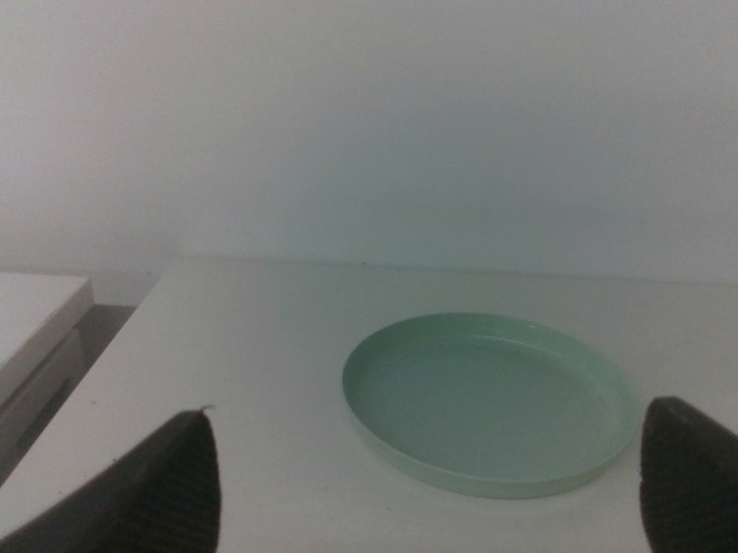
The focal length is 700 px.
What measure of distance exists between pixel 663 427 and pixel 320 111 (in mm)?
527

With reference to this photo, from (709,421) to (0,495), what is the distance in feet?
1.250

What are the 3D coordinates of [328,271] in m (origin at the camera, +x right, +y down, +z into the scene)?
(-0.038, -0.005, 0.651)

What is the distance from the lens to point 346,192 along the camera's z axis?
2.071 feet

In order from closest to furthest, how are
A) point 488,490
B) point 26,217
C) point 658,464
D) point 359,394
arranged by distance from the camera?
point 658,464, point 488,490, point 359,394, point 26,217

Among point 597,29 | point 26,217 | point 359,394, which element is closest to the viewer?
point 359,394

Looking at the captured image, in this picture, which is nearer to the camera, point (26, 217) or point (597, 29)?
point (597, 29)

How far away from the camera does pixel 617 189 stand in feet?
2.018

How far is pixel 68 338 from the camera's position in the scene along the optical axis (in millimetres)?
585

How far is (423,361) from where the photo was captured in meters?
0.508

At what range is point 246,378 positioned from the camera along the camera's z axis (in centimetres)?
48.6

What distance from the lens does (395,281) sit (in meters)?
0.631

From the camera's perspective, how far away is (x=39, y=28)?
0.585 meters

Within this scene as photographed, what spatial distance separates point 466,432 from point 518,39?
0.325 meters

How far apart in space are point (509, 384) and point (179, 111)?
36.1 centimetres

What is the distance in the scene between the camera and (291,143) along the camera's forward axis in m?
0.614

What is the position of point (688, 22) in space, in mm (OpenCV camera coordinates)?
(257, -205, 551)

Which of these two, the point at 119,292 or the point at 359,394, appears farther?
the point at 119,292

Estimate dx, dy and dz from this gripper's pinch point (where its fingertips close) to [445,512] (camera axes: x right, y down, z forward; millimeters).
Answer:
(30, 96, 254)

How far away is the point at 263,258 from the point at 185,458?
1.860 feet

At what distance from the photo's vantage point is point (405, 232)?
0.644 m

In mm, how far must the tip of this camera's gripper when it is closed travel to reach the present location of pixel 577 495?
302

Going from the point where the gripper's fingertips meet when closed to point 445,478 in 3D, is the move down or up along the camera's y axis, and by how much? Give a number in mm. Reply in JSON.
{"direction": "down", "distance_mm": 80}

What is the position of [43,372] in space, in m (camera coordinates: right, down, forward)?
(-0.247, 0.073, 0.547)

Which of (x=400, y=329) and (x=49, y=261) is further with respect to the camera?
(x=49, y=261)

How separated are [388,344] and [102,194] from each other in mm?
314

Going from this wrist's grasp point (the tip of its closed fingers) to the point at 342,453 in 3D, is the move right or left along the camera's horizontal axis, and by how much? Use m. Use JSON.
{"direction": "left", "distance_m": 0.026}
